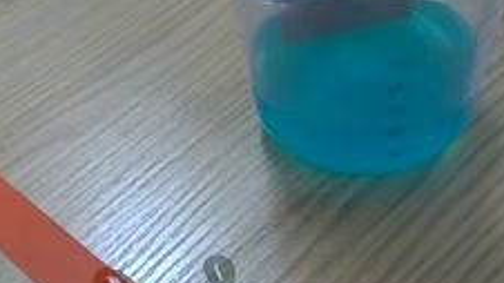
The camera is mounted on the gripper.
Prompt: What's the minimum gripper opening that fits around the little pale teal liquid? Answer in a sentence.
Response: I'd say 6.6 cm.

